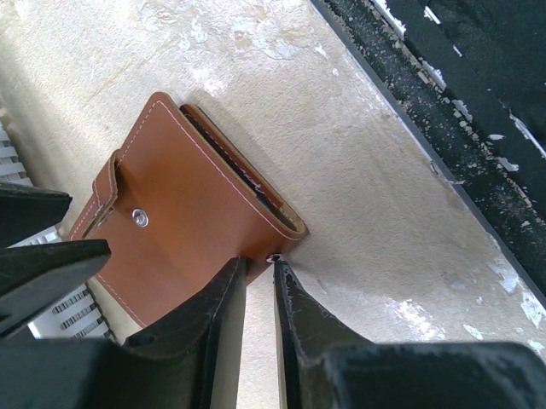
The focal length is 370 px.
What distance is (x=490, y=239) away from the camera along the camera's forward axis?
0.12 meters

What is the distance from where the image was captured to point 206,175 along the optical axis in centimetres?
14.1

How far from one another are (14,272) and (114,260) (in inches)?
2.94

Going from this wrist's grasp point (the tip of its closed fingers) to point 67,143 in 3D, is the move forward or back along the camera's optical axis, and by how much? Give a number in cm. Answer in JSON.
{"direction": "forward", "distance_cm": 4.7}

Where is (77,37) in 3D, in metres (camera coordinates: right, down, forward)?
(-0.091, -0.078, 0.170)

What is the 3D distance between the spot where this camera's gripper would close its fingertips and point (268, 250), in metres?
0.009

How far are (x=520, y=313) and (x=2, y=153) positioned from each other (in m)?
0.26

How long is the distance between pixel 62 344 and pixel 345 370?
0.03 metres

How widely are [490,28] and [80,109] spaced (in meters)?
0.18

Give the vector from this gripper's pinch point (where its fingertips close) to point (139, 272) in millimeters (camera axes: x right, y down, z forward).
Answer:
(-57, 6, 25)

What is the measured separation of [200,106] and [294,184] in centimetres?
5.1

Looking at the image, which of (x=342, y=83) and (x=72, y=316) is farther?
(x=72, y=316)

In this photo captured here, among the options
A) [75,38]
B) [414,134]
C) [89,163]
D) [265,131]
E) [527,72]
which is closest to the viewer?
[527,72]

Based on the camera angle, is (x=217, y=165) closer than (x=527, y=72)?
No

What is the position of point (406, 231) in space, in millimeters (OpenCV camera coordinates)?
(47, 10, 129)

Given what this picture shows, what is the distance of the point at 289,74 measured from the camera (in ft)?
0.43

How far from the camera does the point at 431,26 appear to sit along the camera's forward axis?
104mm

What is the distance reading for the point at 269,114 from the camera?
5.48 inches

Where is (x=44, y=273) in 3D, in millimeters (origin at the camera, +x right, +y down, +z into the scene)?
(-69, 21, 110)

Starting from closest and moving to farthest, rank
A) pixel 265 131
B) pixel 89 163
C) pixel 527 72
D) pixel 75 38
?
pixel 527 72 < pixel 265 131 < pixel 75 38 < pixel 89 163

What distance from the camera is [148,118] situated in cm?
14.3

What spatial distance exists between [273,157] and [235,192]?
0.02 meters

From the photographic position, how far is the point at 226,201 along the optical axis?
0.462 ft

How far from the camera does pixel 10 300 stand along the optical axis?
10.3 centimetres

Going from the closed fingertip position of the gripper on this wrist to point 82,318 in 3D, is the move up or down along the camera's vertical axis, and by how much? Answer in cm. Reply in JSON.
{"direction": "down", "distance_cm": 4.1}

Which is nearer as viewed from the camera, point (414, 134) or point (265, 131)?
point (414, 134)

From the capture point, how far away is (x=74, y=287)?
0.431 feet
